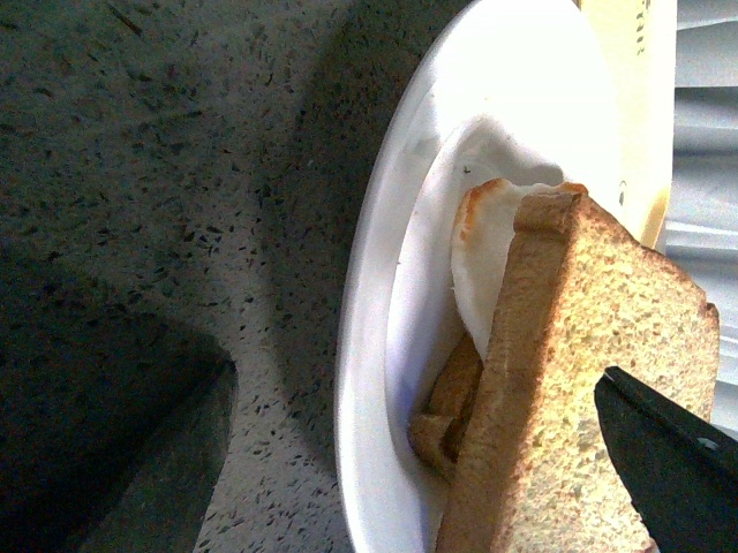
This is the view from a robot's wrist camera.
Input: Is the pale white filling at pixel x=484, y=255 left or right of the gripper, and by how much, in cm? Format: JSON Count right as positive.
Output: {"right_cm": 2.9}
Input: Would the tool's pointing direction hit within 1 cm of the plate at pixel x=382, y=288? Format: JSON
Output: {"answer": false}
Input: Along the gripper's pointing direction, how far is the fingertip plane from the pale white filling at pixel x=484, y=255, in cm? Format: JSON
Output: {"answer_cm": 5.6}
